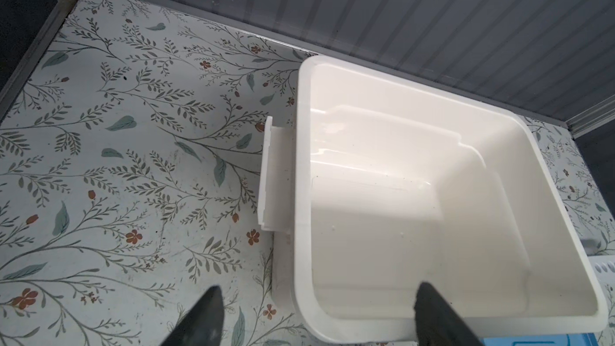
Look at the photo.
How much do the fingers need to go left or right to get in line with the white rectangular plastic tub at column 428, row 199?
A) left 18.8 centimetres
B) right 18.8 centimetres

B)

Give the along-axis distance from the fingertip plane to the white rectangular plastic tub.
A) 33.1 centimetres
B) 19.9 centimetres

A)

